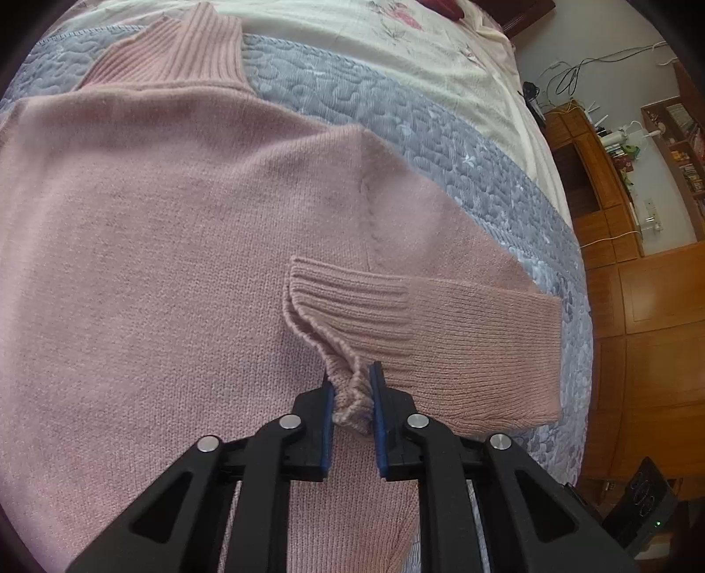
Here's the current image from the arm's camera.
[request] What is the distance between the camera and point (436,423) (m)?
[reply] 0.075 meters
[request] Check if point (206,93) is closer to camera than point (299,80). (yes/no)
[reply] yes
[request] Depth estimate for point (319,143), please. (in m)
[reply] 0.147 meters
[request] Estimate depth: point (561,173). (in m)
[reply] 1.241 meters
